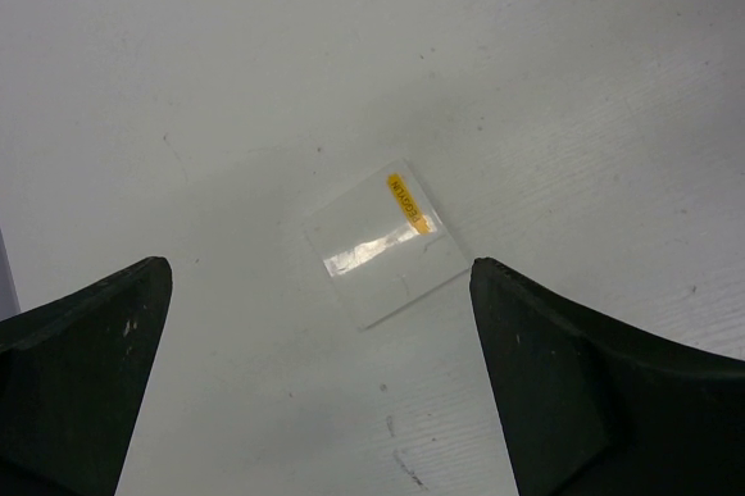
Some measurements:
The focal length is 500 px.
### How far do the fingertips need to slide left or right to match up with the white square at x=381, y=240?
Right by 3.2 cm.

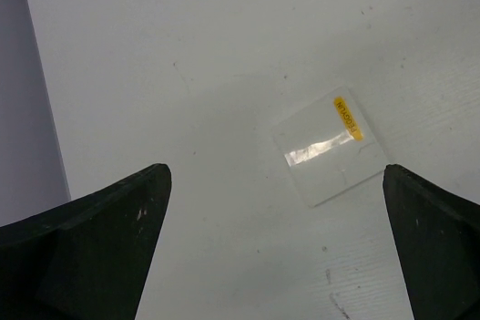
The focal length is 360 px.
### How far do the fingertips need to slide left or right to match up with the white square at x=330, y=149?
Right by 4.0 cm.

